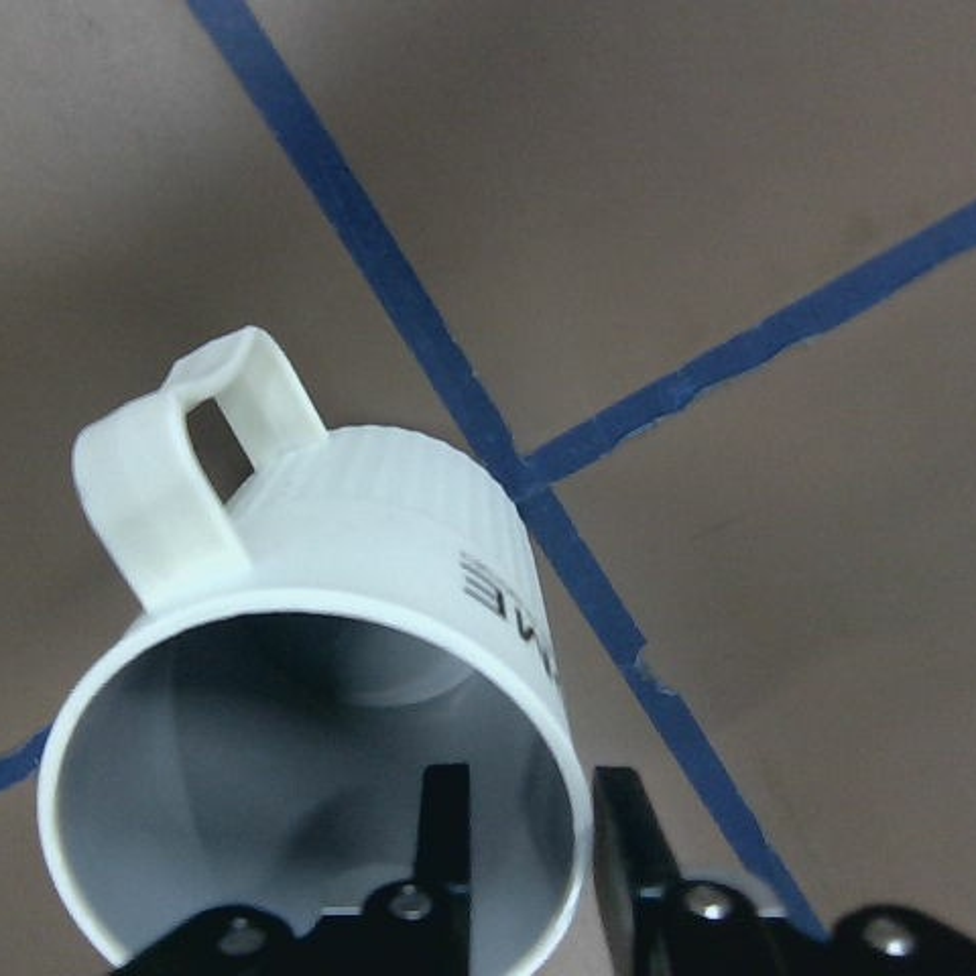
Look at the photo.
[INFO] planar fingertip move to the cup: 4.2cm to the left and 1.4cm up.
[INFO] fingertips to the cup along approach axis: 7.6cm.
